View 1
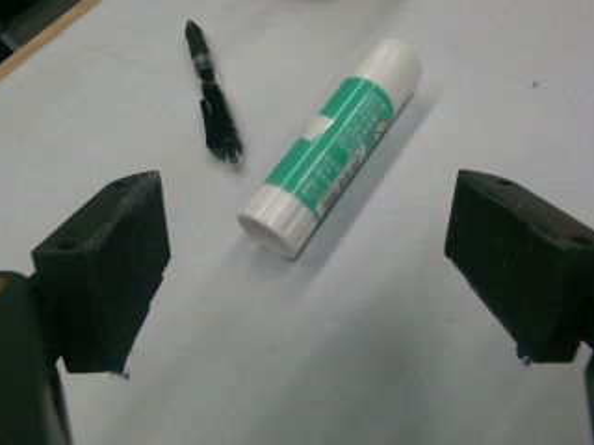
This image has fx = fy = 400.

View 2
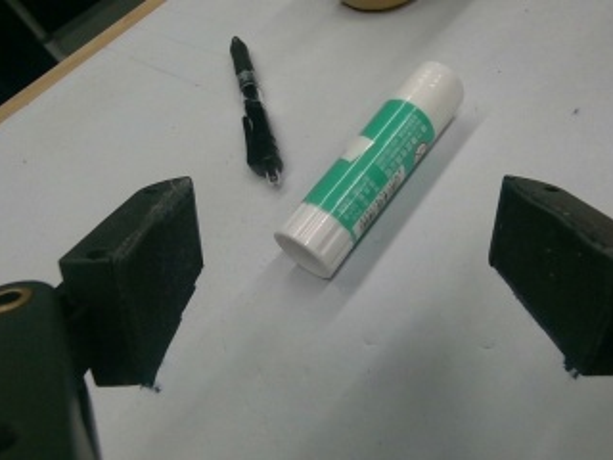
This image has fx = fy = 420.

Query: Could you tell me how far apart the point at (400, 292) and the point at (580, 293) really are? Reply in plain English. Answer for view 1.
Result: My estimate is 6.1 cm.
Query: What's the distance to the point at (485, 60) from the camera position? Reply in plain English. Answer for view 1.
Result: Roughly 17.8 cm from the viewpoint.
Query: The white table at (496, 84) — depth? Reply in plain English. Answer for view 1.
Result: Somewhere near 16.9 cm.
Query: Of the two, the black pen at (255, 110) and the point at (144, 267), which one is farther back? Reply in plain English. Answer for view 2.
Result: The black pen at (255, 110) is the farther one.
